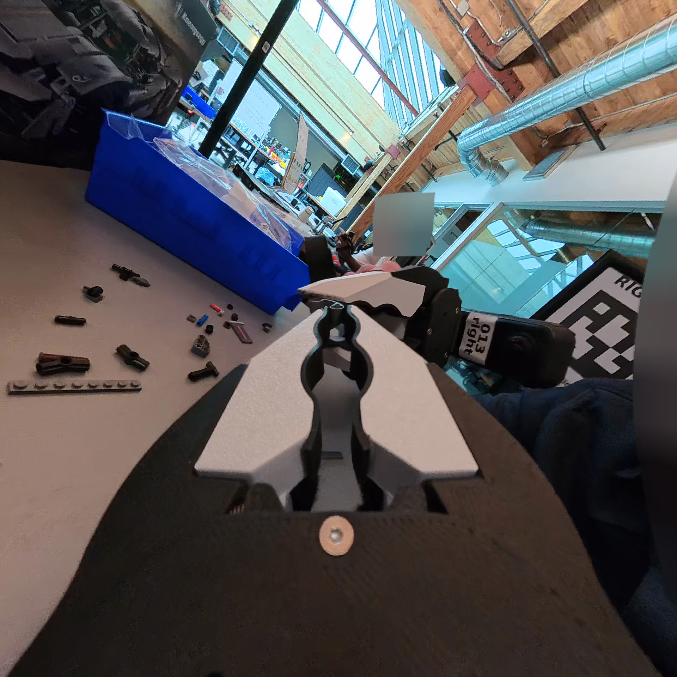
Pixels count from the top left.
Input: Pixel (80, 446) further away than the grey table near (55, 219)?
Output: no
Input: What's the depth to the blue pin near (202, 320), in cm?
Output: About 31.5 cm from the camera.
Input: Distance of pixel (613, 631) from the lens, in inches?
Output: I'd say 1.7 in.
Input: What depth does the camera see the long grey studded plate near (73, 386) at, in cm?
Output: Estimated at 17.6 cm.
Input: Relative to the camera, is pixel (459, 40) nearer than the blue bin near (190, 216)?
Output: no
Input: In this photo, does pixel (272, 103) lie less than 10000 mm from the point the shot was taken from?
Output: yes
